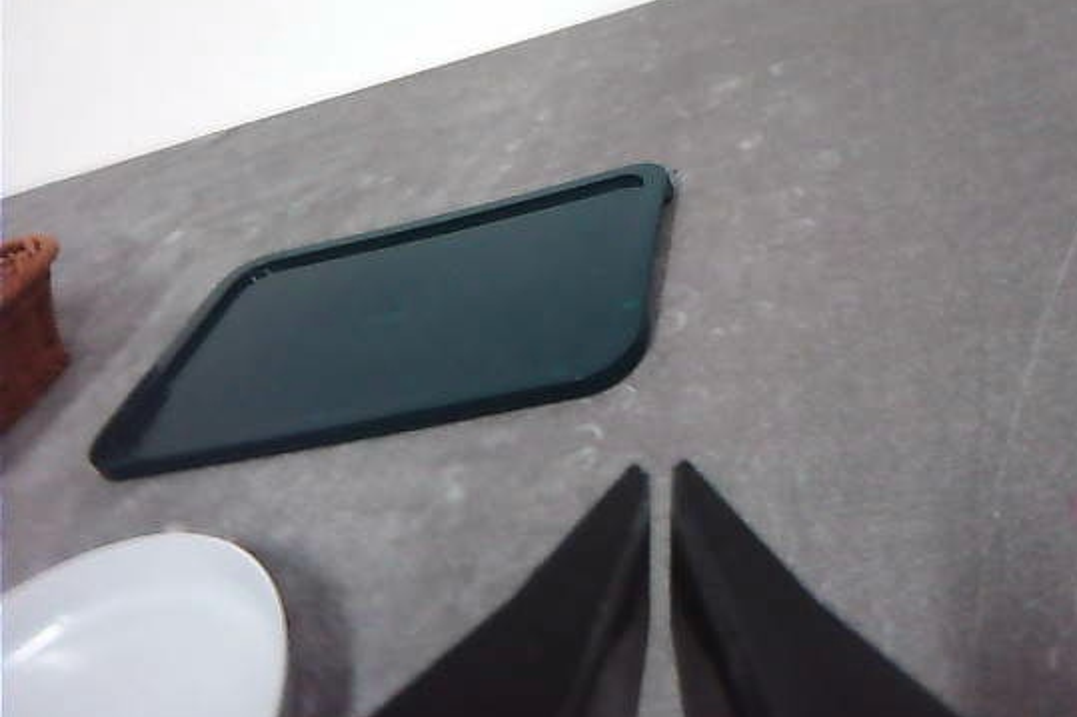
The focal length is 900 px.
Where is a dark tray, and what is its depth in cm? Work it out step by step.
Location: (402, 324)
Edge pixels: (120, 403), (664, 266)
Apparent size = √((664 - 120)² + (403 - 266)²) = 561 px
Real size ≈ 27.2 cm
Distance = focal length · real size / apparent size = 900 · 27.2 / 561 = 43.6 cm
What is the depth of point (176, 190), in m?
0.706
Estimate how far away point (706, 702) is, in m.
0.093
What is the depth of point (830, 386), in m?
0.300
